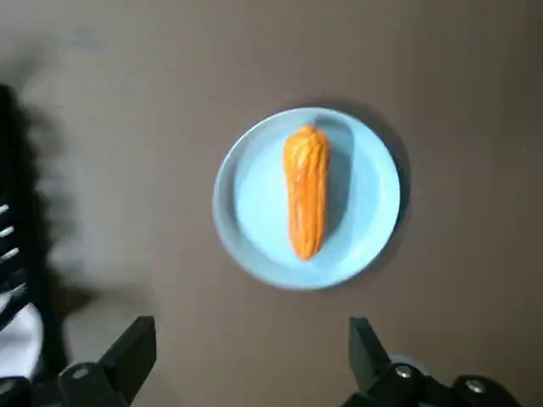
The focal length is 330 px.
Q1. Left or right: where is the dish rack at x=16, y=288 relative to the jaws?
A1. Left, judging by the image.

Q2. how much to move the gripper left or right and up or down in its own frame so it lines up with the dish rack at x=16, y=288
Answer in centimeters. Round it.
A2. It's 25 centimetres to the left and 5 centimetres down in the gripper's frame.

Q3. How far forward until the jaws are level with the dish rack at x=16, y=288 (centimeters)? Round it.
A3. 17 centimetres along the approach axis.

